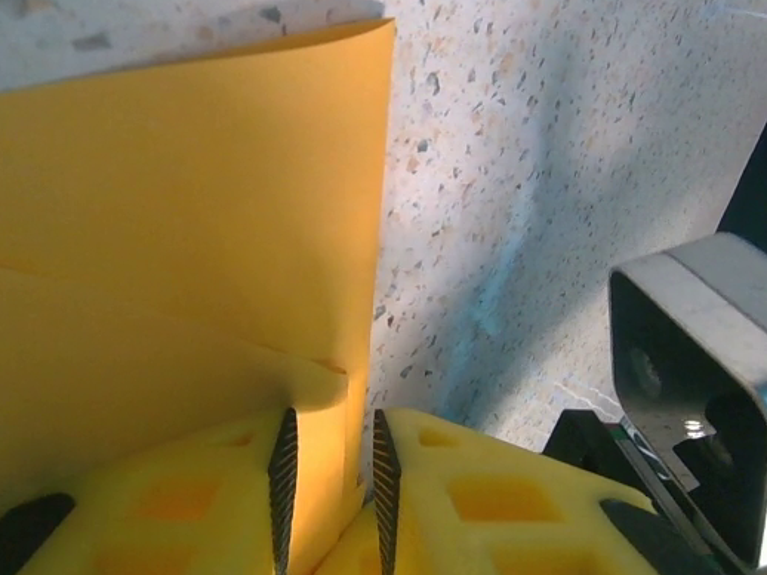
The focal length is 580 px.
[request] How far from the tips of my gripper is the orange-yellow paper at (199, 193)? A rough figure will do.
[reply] approximately 5 cm
